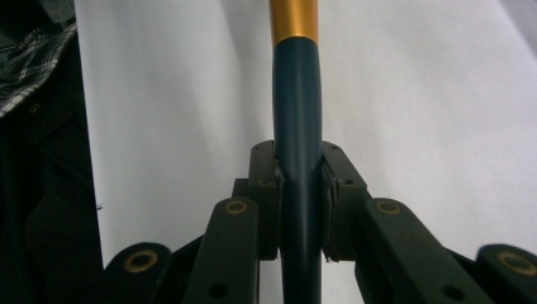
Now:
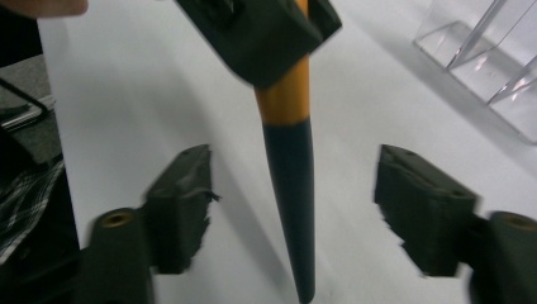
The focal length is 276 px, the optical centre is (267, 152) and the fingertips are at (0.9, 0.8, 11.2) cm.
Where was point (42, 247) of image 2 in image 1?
[50, 106]
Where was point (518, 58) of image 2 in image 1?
out of view
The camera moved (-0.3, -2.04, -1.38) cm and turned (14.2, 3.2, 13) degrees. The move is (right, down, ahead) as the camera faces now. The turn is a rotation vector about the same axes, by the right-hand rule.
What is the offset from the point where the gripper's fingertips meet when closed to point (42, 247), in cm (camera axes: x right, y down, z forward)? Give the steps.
Same point in image 1: (50, 106)
Lens distortion: small
Corrected for the turn = (50, 106) rotated by (-14.2, -3.2, -13) degrees = (24, 229)
Shift in x = 24 − 42 = -18 px
Pixels from centre = 24 − 267 = -243 px
Depth = (focal length × move right − pixels from centre × move ahead) ÷ shift = (276 × (-0.3) − (-243) × (-1.38)) ÷ (-18) = (-82.8 − 335.34) ÷ (-18) = -418.14 ÷ (-18) = 23.2 cm
Right of the camera ≈ -19.1 cm
Down from the camera ≈ 8.1 cm
From the fingertips = (right, down, depth) − fingertips = (-19.1, 8.1, 23.2) − (0.9, 0.8, 11.2) = (-20.0, 7.3, 12.0) cm
Is that point where the fingertips would close? no
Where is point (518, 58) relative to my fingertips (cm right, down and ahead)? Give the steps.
Same point in image 1: out of view, so can't triangulate
Estimated depth ≈ 21.8 cm
Right of the camera ≈ 20.0 cm
Down from the camera ≈ -7.5 cm
From the fingertips = (right, down, depth) − fingertips = (20.0, -7.5, 21.8) − (0.9, 0.8, 11.2) = (19.1, -8.3, 10.6) cm
Is that point where the fingertips would close? no
